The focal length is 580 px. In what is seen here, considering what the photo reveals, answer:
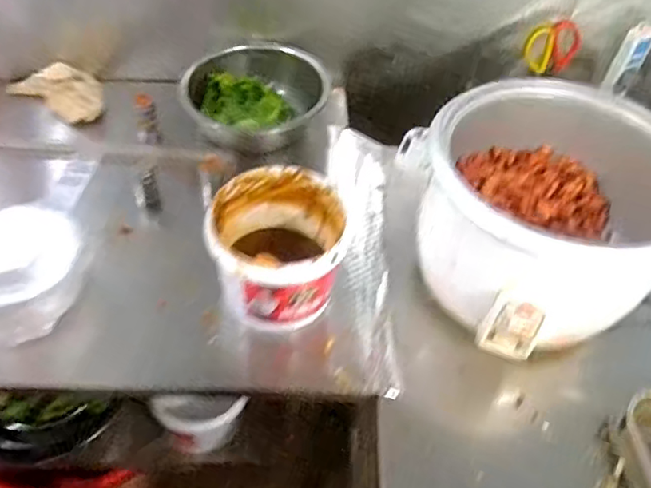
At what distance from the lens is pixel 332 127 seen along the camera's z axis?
1.06 metres

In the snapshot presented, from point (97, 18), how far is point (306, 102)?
441 mm

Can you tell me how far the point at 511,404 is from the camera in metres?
0.77

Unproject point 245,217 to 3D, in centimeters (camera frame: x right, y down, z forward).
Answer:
(-11.6, -3.8, 82.3)

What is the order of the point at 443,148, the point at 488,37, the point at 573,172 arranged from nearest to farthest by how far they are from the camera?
the point at 443,148 → the point at 573,172 → the point at 488,37

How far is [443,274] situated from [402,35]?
56.2 centimetres

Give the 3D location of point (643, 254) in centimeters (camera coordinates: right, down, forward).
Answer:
(35.2, 1.1, 67.5)

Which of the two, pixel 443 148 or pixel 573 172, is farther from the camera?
pixel 573 172

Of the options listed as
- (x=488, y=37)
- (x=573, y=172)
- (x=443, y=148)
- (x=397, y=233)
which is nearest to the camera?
(x=443, y=148)

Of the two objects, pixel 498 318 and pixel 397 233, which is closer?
pixel 498 318

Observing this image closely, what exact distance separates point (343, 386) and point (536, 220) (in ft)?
1.13

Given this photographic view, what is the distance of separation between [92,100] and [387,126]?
0.57 metres

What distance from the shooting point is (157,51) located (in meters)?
1.16

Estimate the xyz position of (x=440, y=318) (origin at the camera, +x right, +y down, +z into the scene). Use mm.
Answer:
(164, 107, 847)

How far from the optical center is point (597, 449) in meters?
0.74

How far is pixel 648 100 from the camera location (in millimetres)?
1166

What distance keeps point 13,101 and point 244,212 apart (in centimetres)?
57.2

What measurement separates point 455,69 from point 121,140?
0.63 metres

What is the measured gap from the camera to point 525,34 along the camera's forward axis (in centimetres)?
105.7

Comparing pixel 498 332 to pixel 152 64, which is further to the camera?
pixel 152 64

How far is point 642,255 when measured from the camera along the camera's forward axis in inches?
26.54

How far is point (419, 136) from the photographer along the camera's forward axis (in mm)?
768

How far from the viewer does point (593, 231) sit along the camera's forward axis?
83.8 centimetres
